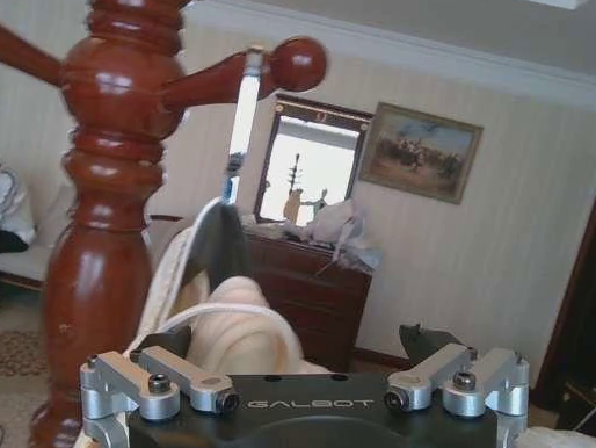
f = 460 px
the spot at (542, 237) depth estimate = 3.59 m.
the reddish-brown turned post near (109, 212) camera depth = 0.33 m.
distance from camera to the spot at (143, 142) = 0.32 m.
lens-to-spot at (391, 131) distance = 3.50 m.
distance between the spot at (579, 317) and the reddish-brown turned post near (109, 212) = 3.98 m.
